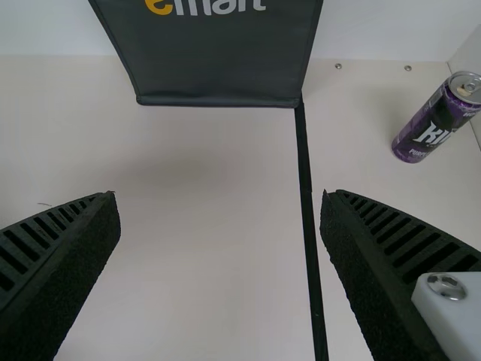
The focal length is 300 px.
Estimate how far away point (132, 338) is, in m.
0.379
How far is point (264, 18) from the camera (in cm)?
38.2
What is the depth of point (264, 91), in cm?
51.6
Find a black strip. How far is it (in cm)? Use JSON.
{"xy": [313, 285], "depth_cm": 40.9}
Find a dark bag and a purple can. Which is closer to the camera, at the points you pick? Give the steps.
Dark bag: at (209, 53), depth ≈ 43.6 cm
Purple can: at (455, 103), depth ≈ 36.8 cm
Compare the depths: 36.8 < 43.6
Closer to the camera: purple can
